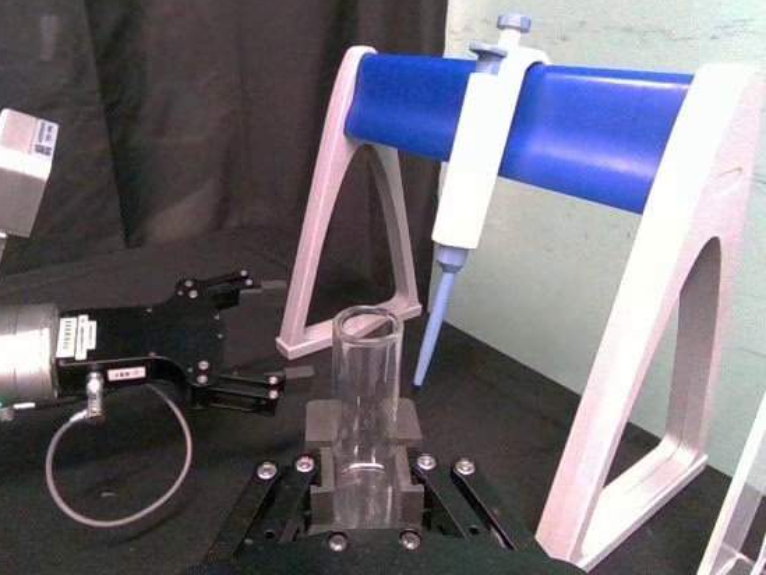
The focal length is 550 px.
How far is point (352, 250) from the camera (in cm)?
95.3
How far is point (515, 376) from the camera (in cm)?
50.4
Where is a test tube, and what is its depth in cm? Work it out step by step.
Position in the image: (355, 373)
Opposite edges: (339, 416), (395, 418)
Span in pixels = √((395 - 339)² + (418 - 416)²) = 56 px
Actual span ≈ 1.4 cm
Depth = focal length × actual span / span in pixels = 550 × 1.4 / 56 = 13.8 cm
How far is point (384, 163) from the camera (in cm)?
51.4
